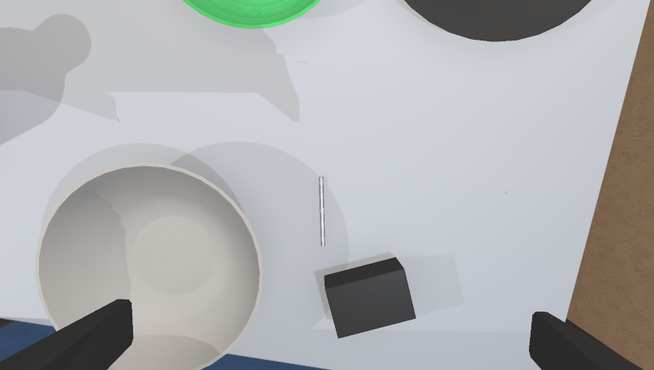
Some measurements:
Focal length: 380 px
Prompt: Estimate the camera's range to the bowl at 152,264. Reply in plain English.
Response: Around 35.9 cm.

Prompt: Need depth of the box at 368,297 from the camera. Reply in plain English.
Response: It's about 33.5 cm away.

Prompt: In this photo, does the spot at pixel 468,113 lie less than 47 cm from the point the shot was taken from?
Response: yes

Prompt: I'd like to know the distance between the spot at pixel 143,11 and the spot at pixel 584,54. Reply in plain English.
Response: Best guess: 41.1 cm.

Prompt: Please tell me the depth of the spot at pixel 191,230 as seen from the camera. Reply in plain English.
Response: I'd say 35.7 cm.

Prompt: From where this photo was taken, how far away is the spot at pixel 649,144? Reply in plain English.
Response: Approximately 60.4 cm.

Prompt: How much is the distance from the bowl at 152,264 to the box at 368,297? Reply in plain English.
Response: Straight line: 20.7 cm.

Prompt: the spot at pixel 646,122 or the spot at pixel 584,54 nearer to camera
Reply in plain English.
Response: Closer: the spot at pixel 584,54

